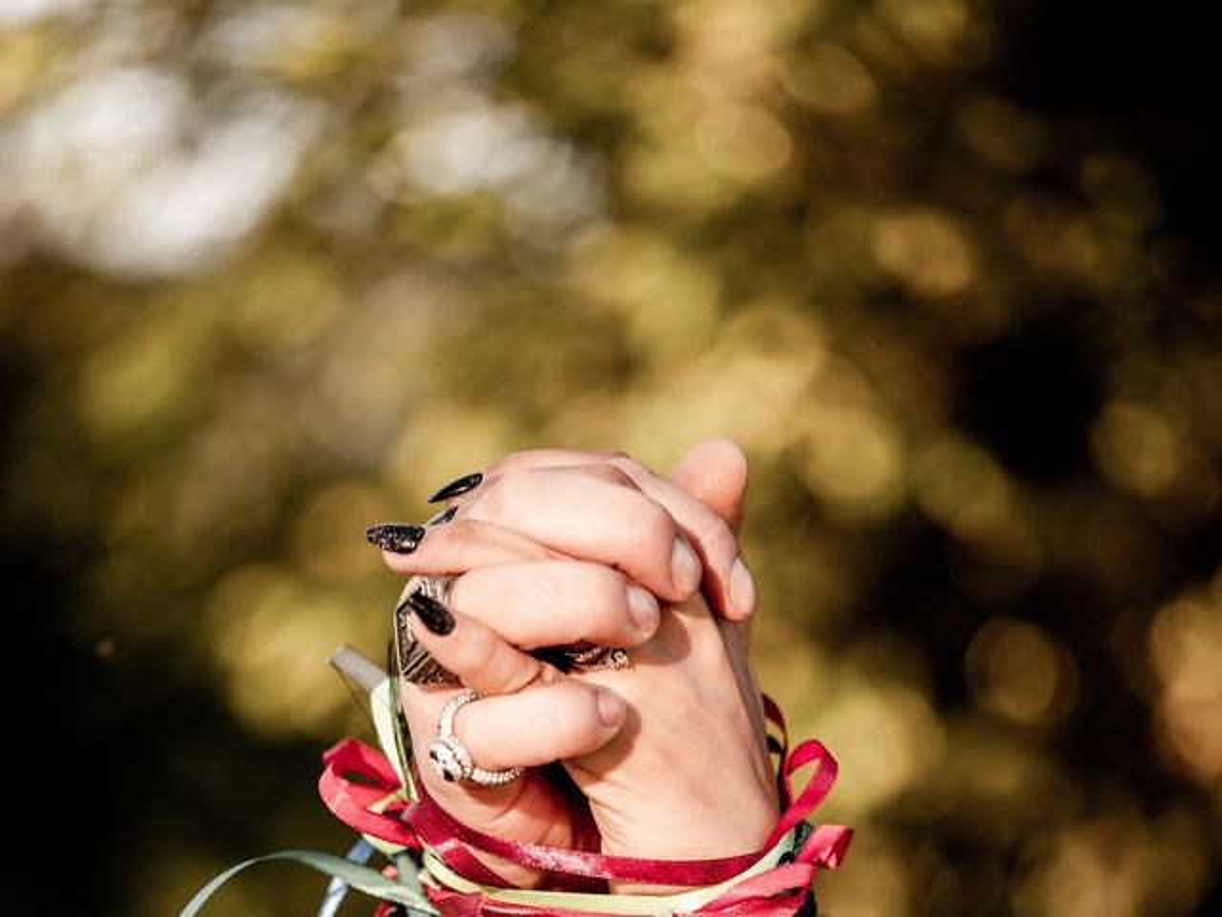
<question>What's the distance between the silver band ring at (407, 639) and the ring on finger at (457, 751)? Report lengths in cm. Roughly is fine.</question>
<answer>5cm</answer>
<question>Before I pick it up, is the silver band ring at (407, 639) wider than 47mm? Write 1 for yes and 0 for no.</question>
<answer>0</answer>
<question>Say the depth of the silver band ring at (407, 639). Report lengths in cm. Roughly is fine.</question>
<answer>63cm</answer>
